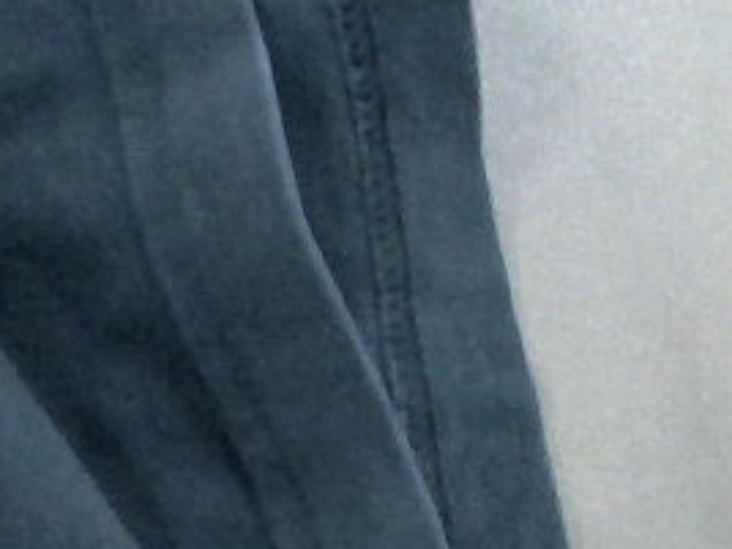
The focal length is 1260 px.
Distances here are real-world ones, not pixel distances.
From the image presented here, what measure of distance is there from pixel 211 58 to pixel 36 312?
0.042m

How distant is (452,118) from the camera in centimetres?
19.0

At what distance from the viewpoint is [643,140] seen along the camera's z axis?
0.199m

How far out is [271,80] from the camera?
176 mm

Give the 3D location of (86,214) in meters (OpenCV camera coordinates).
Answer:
(-0.038, -0.008, 0.171)

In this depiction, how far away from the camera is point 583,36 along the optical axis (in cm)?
20.2

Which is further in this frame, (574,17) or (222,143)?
(574,17)

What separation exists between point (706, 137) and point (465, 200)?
1.53 inches

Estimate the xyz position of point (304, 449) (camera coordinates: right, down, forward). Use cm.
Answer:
(-0.8, 2.3, 16.5)

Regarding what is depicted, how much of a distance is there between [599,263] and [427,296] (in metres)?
0.027

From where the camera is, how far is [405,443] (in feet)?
0.555

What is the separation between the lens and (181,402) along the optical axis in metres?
0.166

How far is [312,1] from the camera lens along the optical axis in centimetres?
18.5

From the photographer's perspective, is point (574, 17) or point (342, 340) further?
point (574, 17)

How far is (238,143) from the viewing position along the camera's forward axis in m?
0.171

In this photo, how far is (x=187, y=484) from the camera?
16.4cm

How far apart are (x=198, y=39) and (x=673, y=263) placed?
0.077 metres

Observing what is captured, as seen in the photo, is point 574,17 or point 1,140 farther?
point 574,17

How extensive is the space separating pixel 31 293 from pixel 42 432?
0.022 m

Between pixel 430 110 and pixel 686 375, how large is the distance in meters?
0.053

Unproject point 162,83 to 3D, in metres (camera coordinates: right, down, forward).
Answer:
(-0.028, -0.026, 0.175)
